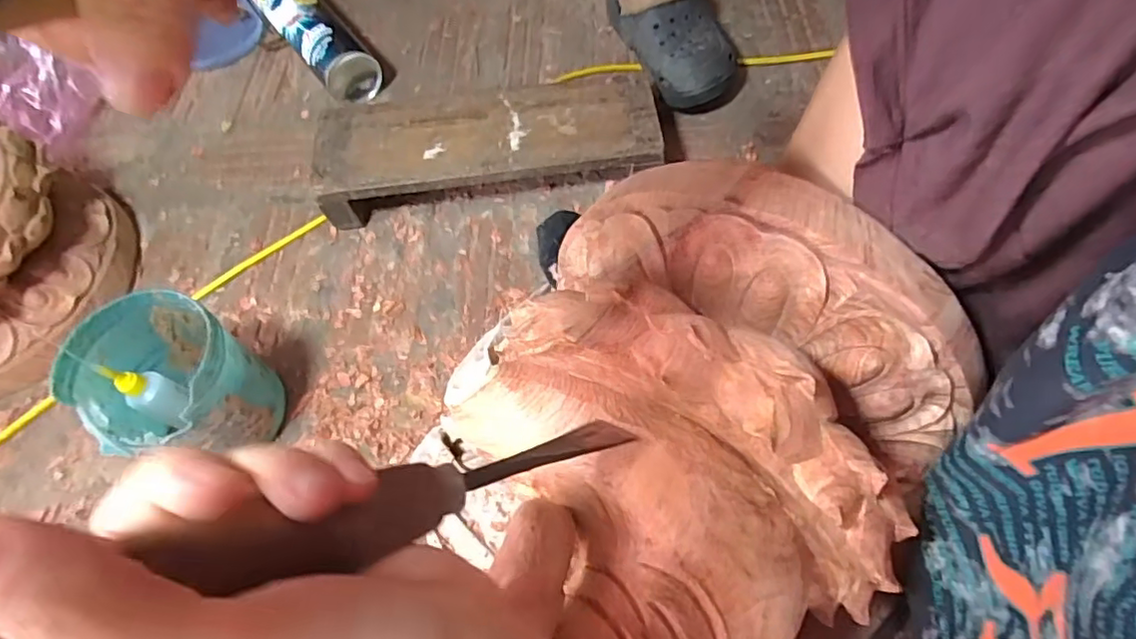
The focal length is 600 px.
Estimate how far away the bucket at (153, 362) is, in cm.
47.5
